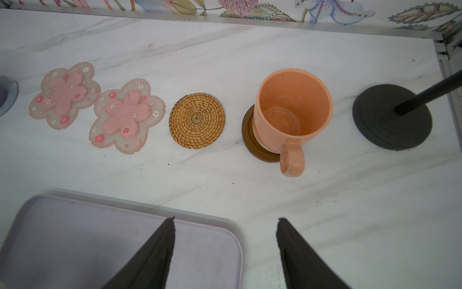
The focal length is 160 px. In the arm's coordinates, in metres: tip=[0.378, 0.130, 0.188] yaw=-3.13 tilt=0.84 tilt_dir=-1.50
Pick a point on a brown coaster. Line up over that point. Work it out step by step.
Brown coaster: at (249, 140)
Spot straight below the gripper: (234, 215)
Offset right in the image: about 0.028 m
Offset up in the image: about 0.113 m
Image right, in the arm's axes = (cos(yaw), sin(yaw)) = (cos(-3.13), sin(-3.13)) = (-1.000, -0.012)
Image up, in the arm's axes = (-sin(yaw), cos(yaw)) = (0.012, -1.000)
Move = offset right * image right + offset up * image up = 0.028 * (-1.000, -0.012) + 0.113 * (0.012, -1.000) = (-0.027, -0.113) m
Goal = tip + move = (0.378, 0.130) + (-0.027, -0.113) = (0.351, 0.017) m
Distance to move = sqrt((-0.027)^2 + (-0.113)^2) = 0.116 m
Lined up already (within 0.02 m)? 0.116 >= 0.02, so no
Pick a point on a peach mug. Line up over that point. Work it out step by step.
Peach mug: at (292, 107)
Spot straight below the gripper: (234, 215)
Offset right in the image: about 0.101 m
Offset up in the image: about 0.155 m
Image right, in the arm's axes = (cos(yaw), sin(yaw)) = (cos(-3.13), sin(-3.13)) = (-1.000, -0.012)
Image up, in the arm's axes = (-sin(yaw), cos(yaw)) = (0.012, -1.000)
Move = offset right * image right + offset up * image up = 0.101 * (-1.000, -0.012) + 0.155 * (0.012, -1.000) = (-0.099, -0.156) m
Goal = tip + move = (0.378, 0.130) + (-0.099, -0.156) = (0.279, -0.026) m
Distance to move = sqrt((-0.099)^2 + (-0.156)^2) = 0.185 m
Lined up already (within 0.02 m)? 0.185 >= 0.02, so no
